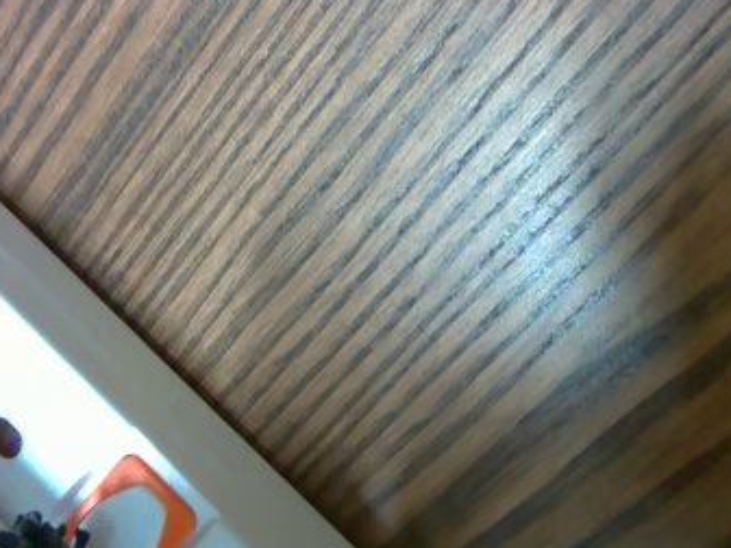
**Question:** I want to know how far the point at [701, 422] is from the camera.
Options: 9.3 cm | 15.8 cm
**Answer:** 9.3 cm

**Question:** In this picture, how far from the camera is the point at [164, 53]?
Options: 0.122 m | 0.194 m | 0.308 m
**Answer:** 0.122 m

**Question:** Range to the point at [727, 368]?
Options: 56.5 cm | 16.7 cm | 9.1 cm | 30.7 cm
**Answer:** 9.1 cm

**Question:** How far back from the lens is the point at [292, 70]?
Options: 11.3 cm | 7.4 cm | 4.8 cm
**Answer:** 11.3 cm

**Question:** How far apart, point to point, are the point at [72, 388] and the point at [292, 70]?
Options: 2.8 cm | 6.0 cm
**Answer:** 6.0 cm

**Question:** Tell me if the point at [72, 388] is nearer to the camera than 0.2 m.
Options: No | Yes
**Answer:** Yes

